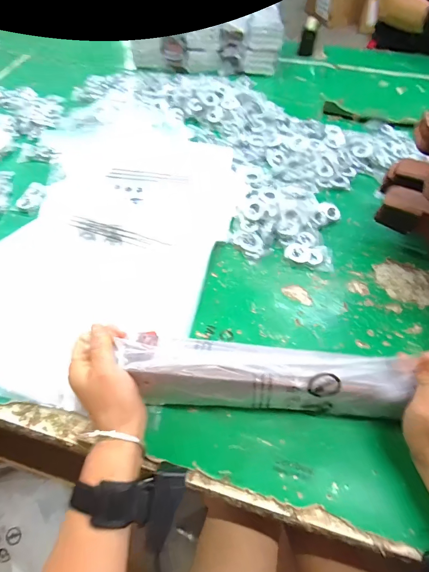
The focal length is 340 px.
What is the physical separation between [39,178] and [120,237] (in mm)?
251

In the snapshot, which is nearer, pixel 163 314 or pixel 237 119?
pixel 163 314

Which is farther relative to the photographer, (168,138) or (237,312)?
(168,138)

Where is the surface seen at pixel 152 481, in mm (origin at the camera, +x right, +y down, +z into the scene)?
(-59, 187, 321)

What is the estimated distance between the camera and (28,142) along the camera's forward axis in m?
0.71

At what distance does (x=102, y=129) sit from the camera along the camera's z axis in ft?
2.29

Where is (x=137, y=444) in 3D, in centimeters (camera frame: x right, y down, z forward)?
(-7.6, 15.4, 32.9)

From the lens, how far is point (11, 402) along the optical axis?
1.323ft

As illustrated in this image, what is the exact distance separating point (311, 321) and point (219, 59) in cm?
75.7

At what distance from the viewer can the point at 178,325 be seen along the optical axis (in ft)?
1.52

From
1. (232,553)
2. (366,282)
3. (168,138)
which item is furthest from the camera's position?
(168,138)

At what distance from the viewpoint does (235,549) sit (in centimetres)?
44.3

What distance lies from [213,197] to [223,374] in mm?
353

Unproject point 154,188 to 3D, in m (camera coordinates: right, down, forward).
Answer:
(-0.108, -0.173, 0.600)

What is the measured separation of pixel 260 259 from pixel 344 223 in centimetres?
17.7

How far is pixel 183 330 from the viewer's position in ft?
1.51

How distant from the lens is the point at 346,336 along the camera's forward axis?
461 mm

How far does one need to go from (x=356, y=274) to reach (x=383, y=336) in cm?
10.7

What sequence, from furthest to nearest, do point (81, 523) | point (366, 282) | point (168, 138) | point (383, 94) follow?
point (383, 94), point (168, 138), point (366, 282), point (81, 523)

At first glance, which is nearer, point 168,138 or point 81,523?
point 81,523

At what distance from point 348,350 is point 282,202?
26.8 cm

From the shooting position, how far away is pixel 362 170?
25.78 inches

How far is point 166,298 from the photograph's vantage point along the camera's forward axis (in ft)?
1.60
